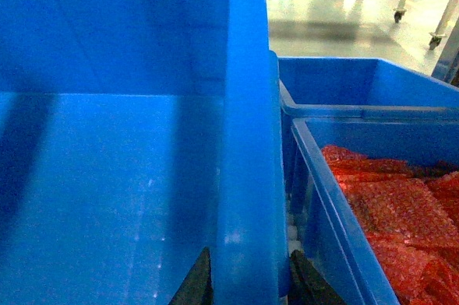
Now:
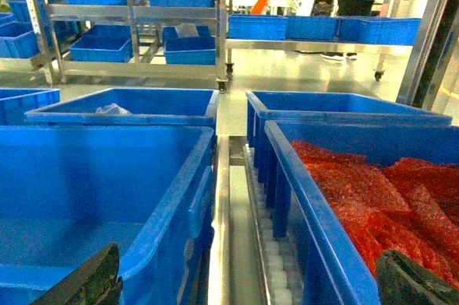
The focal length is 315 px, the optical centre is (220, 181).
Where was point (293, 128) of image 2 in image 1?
[324, 128]
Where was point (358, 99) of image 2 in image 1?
[386, 66]
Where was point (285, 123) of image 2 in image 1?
[315, 121]
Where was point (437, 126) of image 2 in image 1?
out of view
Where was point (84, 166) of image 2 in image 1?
hidden
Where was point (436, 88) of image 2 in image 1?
out of view
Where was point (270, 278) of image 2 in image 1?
out of view
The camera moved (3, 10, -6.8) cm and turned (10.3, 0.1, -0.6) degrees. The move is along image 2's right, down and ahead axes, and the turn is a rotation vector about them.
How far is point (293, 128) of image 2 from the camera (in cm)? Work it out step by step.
In image 1: (324, 128)
Lens distortion: small
With the camera's turn undone = (324, 128) rotated by (-10.3, -0.1, 0.6) degrees = (322, 186)
Parallax in y = 186 − 128 = 58 px
Pixels from centre = 186 − 181 = 5 px
Depth = (focal length × move down − pixels from centre × move ahead) / parallax = (315 × 10 − 5 × (-6.8)) / 58 = (3150 − (-34)) / 58 = 3184 / 58 = 54.9 cm
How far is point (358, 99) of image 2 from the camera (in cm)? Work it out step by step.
In image 1: (386, 66)
Lens distortion: small
With the camera's turn undone = (386, 66) rotated by (-10.3, -0.1, 0.6) degrees = (378, 129)
Parallax in y = 129 − 99 = 30 px
Pixels from centre = 129 − 181 = -52 px
Depth = (focal length × move down − pixels from centre × move ahead) / parallax = (315 × 10 − (-52) × (-6.8)) / 30 = (3150 − 353.6) / 30 = 2796.4 / 30 = 93.2 cm
